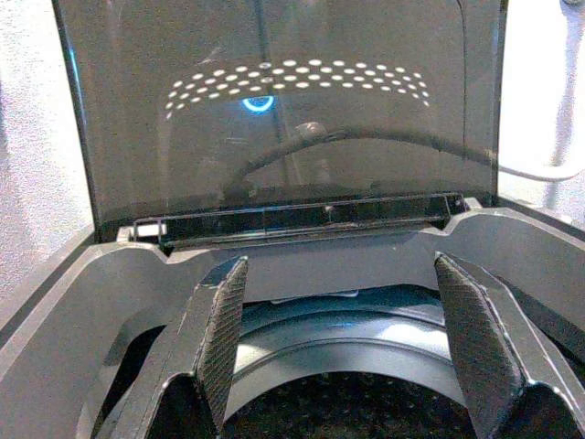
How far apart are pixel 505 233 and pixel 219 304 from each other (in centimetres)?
36.0

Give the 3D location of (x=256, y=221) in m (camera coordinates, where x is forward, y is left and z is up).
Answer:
(0.375, 0.041, -0.005)

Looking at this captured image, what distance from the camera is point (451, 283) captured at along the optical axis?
0.317 ft

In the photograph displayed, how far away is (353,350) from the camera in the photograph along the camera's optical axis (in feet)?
1.491

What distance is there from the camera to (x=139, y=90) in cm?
33.9

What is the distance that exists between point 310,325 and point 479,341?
1.260ft

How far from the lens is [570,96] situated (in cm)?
66.0

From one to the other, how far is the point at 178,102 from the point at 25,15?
0.292 metres

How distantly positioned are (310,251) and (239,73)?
0.184 metres

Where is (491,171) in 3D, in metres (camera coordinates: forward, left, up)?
(0.405, -0.214, 0.050)

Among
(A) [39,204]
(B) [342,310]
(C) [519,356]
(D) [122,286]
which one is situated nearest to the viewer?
(C) [519,356]

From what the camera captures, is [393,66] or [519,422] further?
[393,66]

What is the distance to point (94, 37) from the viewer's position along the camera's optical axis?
322mm

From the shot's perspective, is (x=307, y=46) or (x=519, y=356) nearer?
(x=519, y=356)

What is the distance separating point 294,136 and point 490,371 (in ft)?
1.052

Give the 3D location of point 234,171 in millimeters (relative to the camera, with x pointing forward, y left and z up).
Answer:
(373, 62, 46)

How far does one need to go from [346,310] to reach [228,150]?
236 mm

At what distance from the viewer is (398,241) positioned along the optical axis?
0.385 metres

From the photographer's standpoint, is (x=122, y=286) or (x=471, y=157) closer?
(x=122, y=286)

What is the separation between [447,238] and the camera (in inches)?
14.94

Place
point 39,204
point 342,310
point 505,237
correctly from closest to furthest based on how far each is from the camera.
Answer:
point 505,237
point 342,310
point 39,204

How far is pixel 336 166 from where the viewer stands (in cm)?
38.6

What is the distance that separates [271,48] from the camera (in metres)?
0.347
